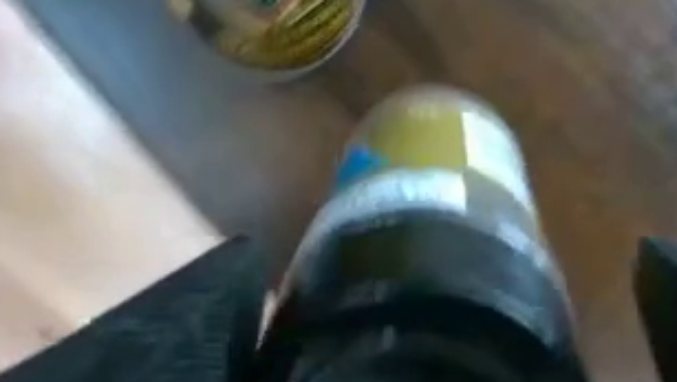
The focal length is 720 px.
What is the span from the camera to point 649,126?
19.7 cm

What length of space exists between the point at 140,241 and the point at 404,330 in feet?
0.789

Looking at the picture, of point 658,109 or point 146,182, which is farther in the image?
point 146,182

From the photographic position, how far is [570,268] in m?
0.194

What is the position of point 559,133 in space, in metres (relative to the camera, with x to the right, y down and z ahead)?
(0.062, -0.016, 0.197)

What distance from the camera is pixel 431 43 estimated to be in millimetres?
199

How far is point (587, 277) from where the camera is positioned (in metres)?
0.194

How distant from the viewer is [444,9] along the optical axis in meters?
0.199

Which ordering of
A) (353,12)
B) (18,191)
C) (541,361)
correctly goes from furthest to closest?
(18,191)
(353,12)
(541,361)

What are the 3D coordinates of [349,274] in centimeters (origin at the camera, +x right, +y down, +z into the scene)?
(0.2, 1.0, 9.0)

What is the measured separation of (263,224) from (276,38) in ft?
0.183

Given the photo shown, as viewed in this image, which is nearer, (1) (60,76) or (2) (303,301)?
(2) (303,301)

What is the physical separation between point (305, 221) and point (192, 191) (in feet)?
0.104

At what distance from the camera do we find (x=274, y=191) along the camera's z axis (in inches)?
7.74

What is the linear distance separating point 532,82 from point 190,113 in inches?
3.77

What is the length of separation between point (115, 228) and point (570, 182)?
0.633 feet

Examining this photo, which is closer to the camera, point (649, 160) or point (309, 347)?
point (309, 347)

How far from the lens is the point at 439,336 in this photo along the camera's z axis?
83 mm

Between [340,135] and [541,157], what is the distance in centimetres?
5.6

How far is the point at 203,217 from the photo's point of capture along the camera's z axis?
19.7 cm

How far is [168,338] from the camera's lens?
0.074 metres

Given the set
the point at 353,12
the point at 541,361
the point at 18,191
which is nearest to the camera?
the point at 541,361

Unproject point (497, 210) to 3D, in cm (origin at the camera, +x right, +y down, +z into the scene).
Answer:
(2.4, 0.3, 10.4)
